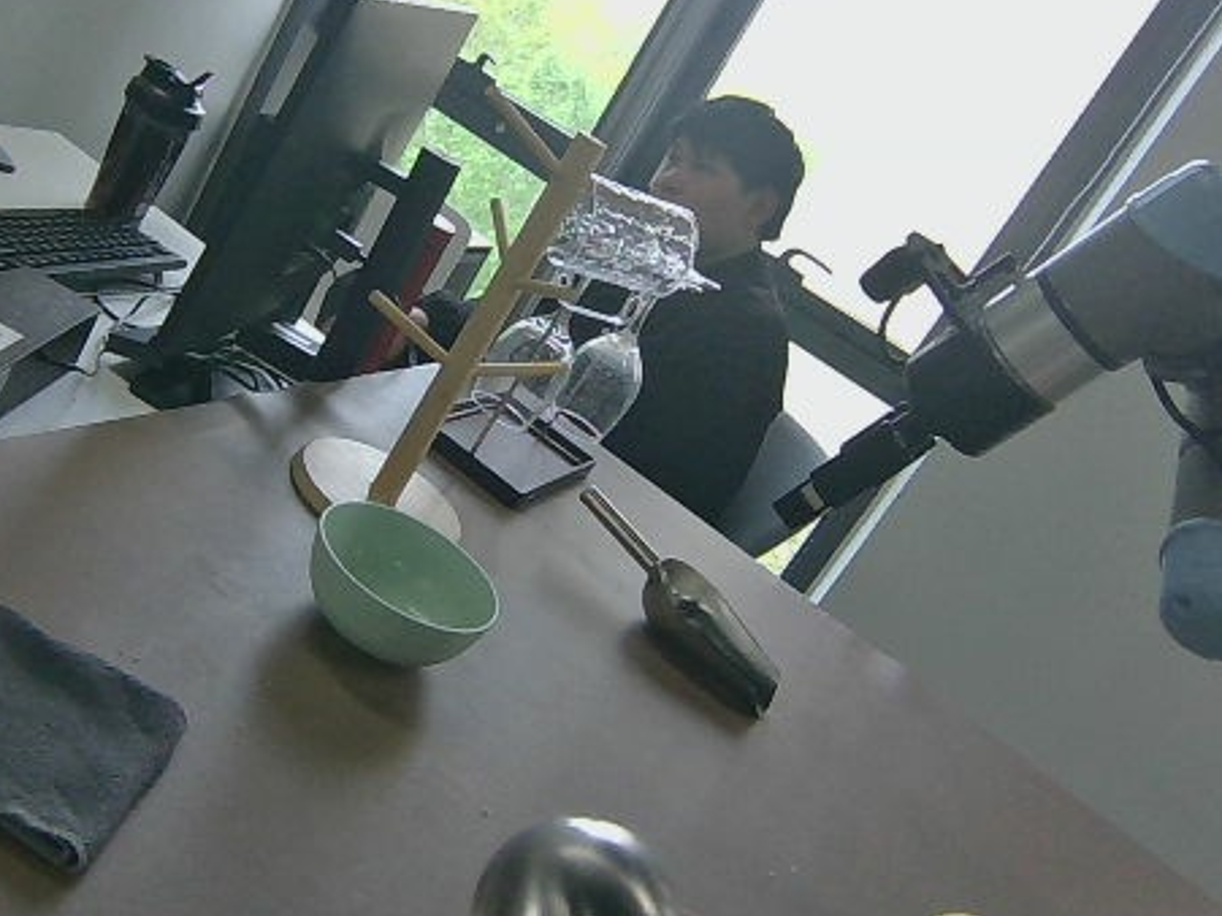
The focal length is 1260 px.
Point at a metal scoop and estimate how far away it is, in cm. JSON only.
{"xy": [689, 613], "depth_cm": 106.7}
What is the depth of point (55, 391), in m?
1.080
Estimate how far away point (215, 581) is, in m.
0.806
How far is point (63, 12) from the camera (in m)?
2.392
